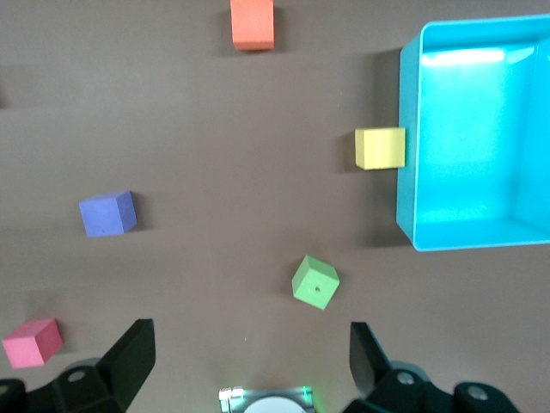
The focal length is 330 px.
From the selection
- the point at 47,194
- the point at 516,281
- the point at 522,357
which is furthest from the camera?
the point at 522,357

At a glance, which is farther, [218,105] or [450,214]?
[450,214]

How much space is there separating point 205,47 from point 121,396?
1.727ft

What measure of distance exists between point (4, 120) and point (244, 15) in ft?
1.444

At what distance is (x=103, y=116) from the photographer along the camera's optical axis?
55.4 cm

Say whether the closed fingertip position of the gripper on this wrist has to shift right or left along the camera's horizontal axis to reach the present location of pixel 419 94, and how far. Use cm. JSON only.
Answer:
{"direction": "right", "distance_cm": 20.8}

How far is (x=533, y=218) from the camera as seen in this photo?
1.814 feet

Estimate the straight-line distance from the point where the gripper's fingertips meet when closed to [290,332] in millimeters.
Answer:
538

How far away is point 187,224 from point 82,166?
0.206 m

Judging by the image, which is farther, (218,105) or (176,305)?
(176,305)

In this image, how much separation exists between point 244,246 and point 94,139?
0.318 meters

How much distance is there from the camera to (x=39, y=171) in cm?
57.7

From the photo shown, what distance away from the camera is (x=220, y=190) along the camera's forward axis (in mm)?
589

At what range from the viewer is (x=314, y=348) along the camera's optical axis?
67.5 centimetres

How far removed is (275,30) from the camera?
0.523 m

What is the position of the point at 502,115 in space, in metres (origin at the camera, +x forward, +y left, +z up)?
(0.558, -0.381, 0.156)

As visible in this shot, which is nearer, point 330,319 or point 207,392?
point 330,319

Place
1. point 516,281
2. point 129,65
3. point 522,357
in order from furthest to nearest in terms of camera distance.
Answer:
point 522,357 → point 516,281 → point 129,65

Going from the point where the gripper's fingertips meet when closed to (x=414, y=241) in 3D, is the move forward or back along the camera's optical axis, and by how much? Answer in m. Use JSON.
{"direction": "forward", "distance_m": 0.353}

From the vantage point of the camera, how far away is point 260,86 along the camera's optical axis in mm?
545

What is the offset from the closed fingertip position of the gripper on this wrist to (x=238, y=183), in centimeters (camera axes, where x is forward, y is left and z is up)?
(42.3, 5.7, 10.2)

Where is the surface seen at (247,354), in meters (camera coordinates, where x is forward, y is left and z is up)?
(0.678, 0.062, -0.301)

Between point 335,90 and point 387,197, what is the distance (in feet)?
0.680

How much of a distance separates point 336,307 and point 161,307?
1.122 feet

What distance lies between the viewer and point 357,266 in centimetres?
62.9

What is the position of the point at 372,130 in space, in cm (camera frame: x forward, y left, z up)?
(50.8, -14.6, 11.9)

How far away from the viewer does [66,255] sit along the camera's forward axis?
619 mm
